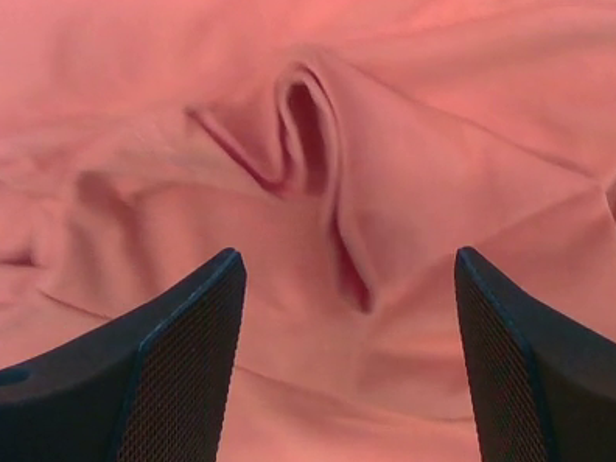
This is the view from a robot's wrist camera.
**Please tell me the depth of the surface at <528, 313> as seen from the camera. (in mm) Just the number.**
100

**I need to know which is nearer the camera, the surface at <609, 148> or the surface at <223, 341>.**
surface at <223, 341>

**Guess how far the surface at <301, 167> is from the lens. (in mm) Just the number.**
194

**Of the two, the surface at <241, 266> and the surface at <501, 232>, which one is farther back?**
surface at <501, 232>

**Along the viewing direction, how far away is the surface at <87, 103>? (in mm) Just the number.**
195

